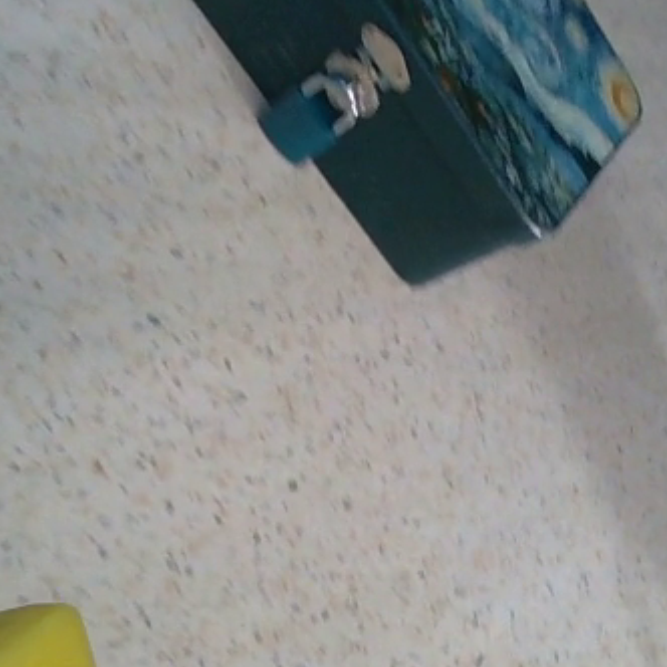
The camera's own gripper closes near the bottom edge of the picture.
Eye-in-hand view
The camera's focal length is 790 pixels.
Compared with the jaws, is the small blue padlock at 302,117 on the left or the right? It's left for the small blue padlock at 302,117.
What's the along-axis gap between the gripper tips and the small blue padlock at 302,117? The small blue padlock at 302,117: 0.235 meters.
